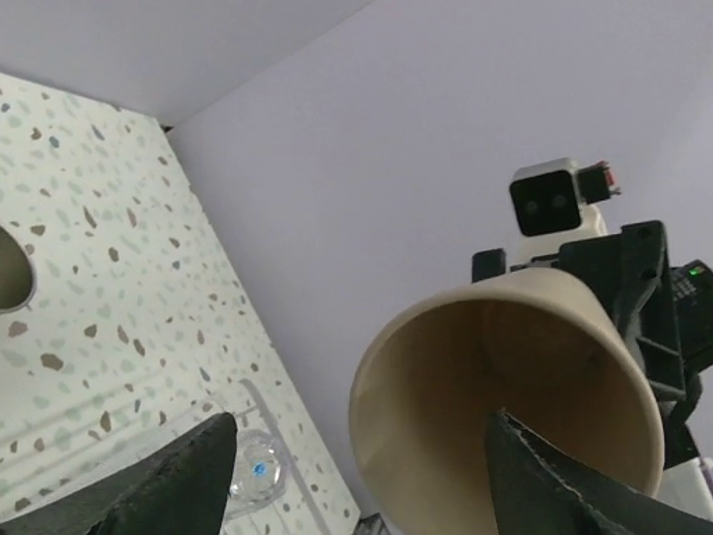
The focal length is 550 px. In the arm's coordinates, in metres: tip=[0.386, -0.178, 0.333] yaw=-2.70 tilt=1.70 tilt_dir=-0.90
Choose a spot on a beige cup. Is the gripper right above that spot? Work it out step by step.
Beige cup: pixel (524, 343)
Going straight down, the gripper lands at: (361, 417)
Gap right in the picture ≈ 0.049 m
Gap up in the picture ≈ 0.065 m
Picture right, in the arm's axes = (cos(yaw), sin(yaw)) = (cos(-2.70), sin(-2.70)) = (-0.904, -0.427)
Picture up, in the arm's axes = (-sin(yaw), cos(yaw)) = (0.427, -0.904)
Move = gap right · picture right + gap up · picture up = 0.049 · (-0.904, -0.427) + 0.065 · (0.427, -0.904) = (-0.017, -0.080) m
Target = tip + move = (0.386, -0.178) + (-0.017, -0.080) = (0.369, -0.258) m
Length of the move = √((-0.017)² + (-0.080)²) = 0.082 m
Lined up (within 0.02 m)? 0.082 ≥ 0.02, so no
